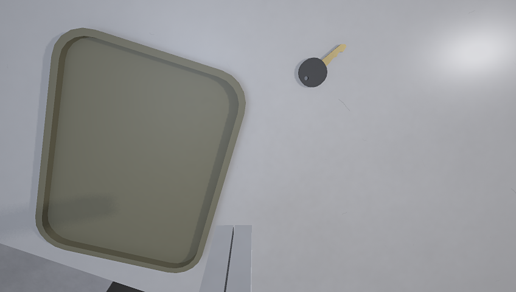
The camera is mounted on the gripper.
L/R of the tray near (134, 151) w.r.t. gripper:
Left.
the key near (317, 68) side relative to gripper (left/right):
Right.
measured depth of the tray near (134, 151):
0.255 m.
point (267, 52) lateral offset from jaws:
Right by 0.026 m.
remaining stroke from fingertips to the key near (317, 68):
0.106 m.
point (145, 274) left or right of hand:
Left.
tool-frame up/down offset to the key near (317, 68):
Up by 0.110 m.
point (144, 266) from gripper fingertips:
0.177 m.
